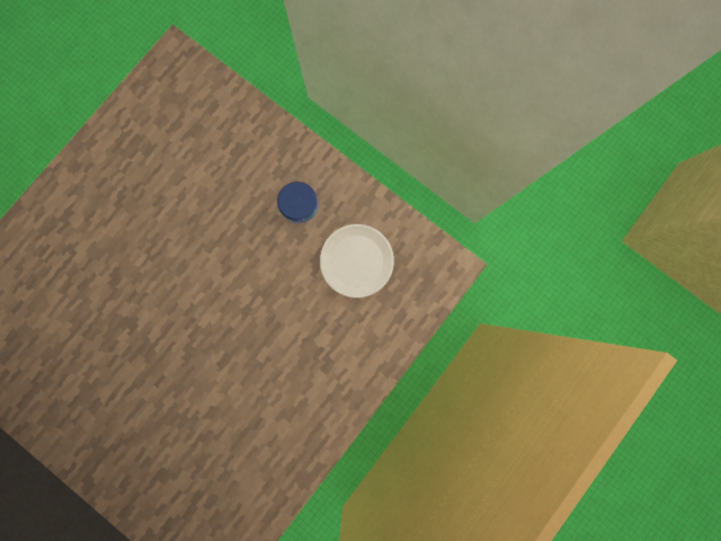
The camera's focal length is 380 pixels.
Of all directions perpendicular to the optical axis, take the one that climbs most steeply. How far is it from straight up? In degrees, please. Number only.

85

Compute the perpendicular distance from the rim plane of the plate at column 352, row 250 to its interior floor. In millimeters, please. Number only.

15

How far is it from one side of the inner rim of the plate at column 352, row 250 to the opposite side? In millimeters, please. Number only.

148

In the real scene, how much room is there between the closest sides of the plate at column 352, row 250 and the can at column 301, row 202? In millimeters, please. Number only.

59

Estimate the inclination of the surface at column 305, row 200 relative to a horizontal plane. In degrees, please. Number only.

0

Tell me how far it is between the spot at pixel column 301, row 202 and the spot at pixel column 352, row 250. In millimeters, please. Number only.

149

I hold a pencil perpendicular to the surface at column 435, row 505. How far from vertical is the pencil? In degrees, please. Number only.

90

